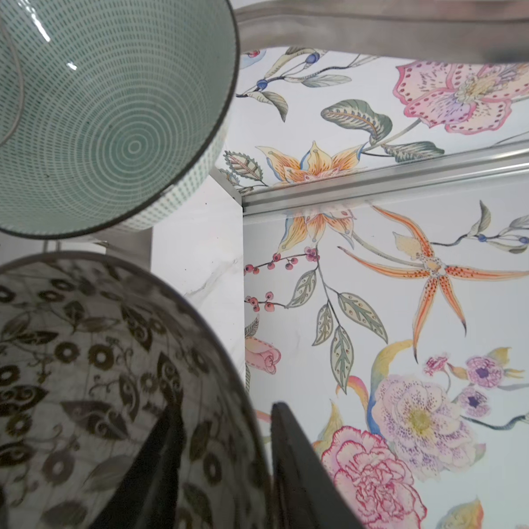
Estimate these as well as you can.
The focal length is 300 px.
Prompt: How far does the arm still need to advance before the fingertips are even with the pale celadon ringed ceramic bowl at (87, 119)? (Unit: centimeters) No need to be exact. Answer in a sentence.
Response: To be level with the pale celadon ringed ceramic bowl at (87, 119), the gripper must still advance 9 cm.

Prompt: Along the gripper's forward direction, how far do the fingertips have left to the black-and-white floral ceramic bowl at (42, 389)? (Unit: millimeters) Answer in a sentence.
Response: The axial distance from the jaws to the black-and-white floral ceramic bowl at (42, 389) is 20 mm.

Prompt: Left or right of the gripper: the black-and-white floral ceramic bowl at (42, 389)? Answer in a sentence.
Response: The side of the gripper that the black-and-white floral ceramic bowl at (42, 389) is on is the left.

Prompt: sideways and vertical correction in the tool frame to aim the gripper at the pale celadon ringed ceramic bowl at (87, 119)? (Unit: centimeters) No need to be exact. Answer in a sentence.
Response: In the tool frame, pointing the fingers straight at the pale celadon ringed ceramic bowl at (87, 119) calls for a shift of 6 cm to the left and 8 cm up.

